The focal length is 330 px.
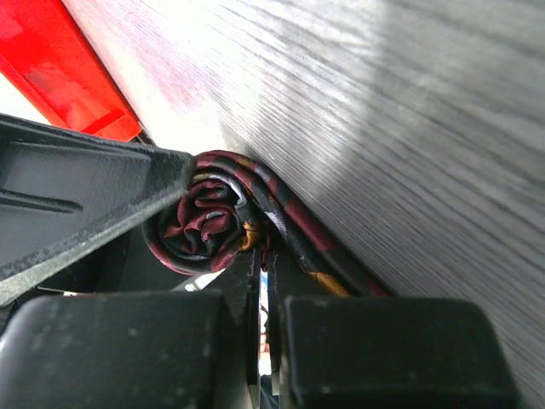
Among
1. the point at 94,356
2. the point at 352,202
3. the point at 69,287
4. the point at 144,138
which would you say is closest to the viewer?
the point at 94,356

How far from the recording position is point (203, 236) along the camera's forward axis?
12.9 cm

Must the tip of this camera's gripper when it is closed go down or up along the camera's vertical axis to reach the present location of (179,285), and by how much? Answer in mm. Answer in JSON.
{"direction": "down", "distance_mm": 25}

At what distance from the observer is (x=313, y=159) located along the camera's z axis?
0.08 m

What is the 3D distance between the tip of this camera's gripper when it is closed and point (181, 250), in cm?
3.8

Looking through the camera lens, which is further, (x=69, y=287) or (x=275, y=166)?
(x=69, y=287)

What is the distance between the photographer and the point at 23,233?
0.339ft

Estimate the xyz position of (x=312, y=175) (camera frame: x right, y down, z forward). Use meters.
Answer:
(0.010, -0.007, 0.089)

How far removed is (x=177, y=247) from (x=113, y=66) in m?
0.22

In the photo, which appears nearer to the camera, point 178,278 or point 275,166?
point 275,166

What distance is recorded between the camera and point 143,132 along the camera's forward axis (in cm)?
44.7

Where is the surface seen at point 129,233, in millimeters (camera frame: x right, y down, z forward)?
(-84, 17, 194)

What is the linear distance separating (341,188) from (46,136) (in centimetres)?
9.8

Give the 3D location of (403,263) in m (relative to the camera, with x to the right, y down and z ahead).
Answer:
(0.030, 0.014, 0.078)

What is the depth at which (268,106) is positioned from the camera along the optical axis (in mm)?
84

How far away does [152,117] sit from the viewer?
0.29 m

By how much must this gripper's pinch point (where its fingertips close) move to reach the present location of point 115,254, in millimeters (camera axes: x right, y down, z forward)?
(-89, 11, 42)

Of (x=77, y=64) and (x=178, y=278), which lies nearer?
(x=178, y=278)

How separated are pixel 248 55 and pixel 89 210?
69 mm

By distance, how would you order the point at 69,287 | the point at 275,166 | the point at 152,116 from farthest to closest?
the point at 152,116 → the point at 69,287 → the point at 275,166

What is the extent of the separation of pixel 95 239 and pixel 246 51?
72 mm

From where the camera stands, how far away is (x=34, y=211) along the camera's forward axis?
106 mm

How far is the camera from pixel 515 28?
30 millimetres

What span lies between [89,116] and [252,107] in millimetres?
338

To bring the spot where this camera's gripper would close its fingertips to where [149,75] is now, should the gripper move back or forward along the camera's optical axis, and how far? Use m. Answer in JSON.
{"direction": "forward", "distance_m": 0.031}

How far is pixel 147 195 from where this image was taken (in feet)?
0.34

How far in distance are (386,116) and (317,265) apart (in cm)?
5.9
